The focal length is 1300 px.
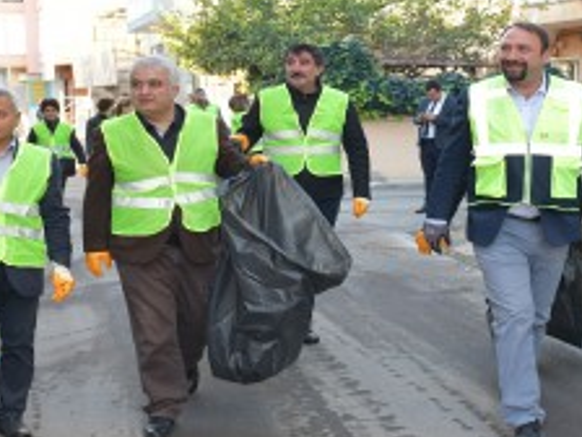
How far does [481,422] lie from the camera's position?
591cm

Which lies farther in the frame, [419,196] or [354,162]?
[419,196]

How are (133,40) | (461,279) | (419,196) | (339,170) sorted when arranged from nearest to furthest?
(339,170)
(461,279)
(419,196)
(133,40)

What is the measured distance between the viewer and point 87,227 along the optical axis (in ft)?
19.5

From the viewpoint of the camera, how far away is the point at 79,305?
9542 mm

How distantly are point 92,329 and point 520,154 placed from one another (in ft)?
13.1

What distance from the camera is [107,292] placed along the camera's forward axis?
10086 mm

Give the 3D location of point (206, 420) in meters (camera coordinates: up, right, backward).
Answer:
(-0.94, -0.39, -6.17)

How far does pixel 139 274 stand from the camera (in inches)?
234

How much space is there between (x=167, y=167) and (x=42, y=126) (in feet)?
24.4

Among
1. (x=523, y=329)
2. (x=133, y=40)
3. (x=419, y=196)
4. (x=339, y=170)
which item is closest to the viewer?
(x=523, y=329)

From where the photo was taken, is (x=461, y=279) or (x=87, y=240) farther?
(x=461, y=279)

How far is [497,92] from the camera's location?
220 inches

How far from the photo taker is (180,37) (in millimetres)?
28523

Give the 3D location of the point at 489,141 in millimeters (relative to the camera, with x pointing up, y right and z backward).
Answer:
(331, 858, -5551)

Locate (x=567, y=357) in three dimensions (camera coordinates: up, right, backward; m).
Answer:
(-0.79, 1.57, -7.30)

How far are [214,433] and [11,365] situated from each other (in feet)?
3.13

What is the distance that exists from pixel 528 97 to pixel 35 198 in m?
2.28

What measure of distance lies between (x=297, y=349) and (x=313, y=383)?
895mm

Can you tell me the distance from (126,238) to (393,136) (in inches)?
699

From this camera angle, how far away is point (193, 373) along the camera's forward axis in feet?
20.9

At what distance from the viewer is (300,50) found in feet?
26.1

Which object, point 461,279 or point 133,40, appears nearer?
point 461,279
